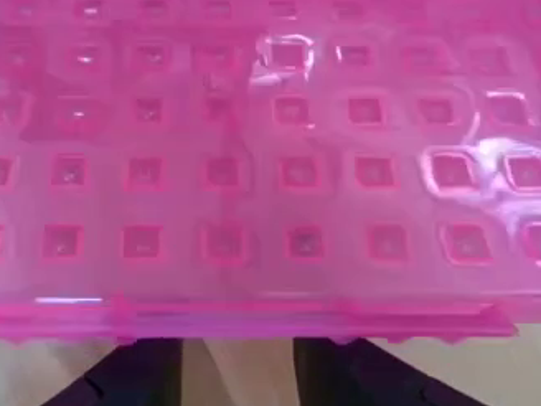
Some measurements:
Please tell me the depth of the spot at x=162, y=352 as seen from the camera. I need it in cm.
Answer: 8.2 cm.
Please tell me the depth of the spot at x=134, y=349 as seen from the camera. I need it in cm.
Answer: 8.2 cm.
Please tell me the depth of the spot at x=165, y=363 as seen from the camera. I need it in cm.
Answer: 7.8 cm.
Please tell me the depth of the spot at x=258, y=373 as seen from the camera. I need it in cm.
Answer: 15.4 cm.
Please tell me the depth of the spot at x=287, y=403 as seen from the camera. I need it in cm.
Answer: 15.3 cm.
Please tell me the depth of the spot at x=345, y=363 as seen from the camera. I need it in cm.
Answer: 8.1 cm.
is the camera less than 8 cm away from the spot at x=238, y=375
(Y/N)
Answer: N.
